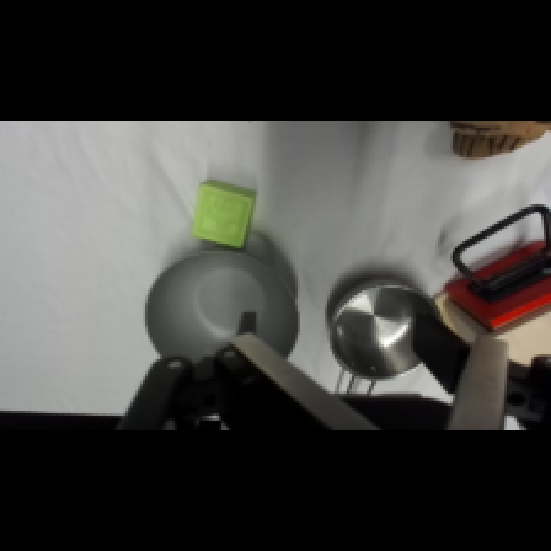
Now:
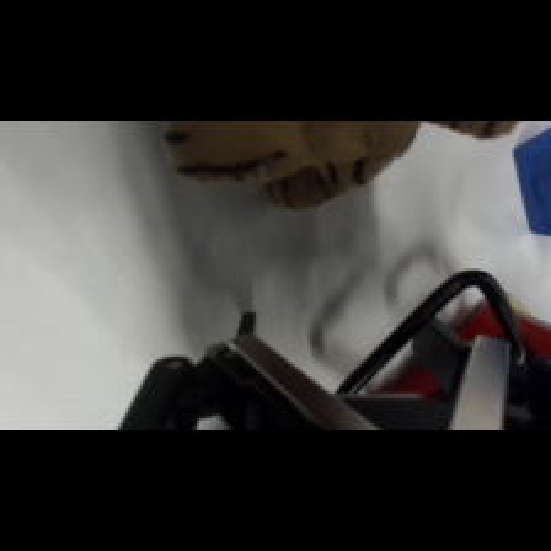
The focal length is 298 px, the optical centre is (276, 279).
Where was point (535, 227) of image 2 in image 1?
out of view
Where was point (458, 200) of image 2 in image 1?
[531, 180]
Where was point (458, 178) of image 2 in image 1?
[535, 169]
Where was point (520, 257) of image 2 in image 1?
out of view
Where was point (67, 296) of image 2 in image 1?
[343, 172]
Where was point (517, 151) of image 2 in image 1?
out of view
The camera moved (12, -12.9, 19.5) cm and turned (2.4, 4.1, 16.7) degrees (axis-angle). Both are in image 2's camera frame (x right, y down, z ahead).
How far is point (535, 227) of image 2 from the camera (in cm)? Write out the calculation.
Same point in image 1: out of view, so can't triangulate
Depth ~ 17.8 cm
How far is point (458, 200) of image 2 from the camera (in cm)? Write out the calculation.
Same point in image 1: (531, 180)
Lens distortion: small
Corrected for the turn = (531, 180) rotated by (-2.4, -4.1, -16.7) degrees = (459, 137)
Parallax in y = 137 - 200 = -63 px
Pixels from centre = 137 - 279 = -142 px
Depth = (focal length * move down - pixels from centre * move ahead) / parallax = (298 * (-12.9) - (-142) * 19.5) / (-63) = (-3844.2 - (-2769)) / (-63) = -1075.2 / (-63) = 17.1 cm
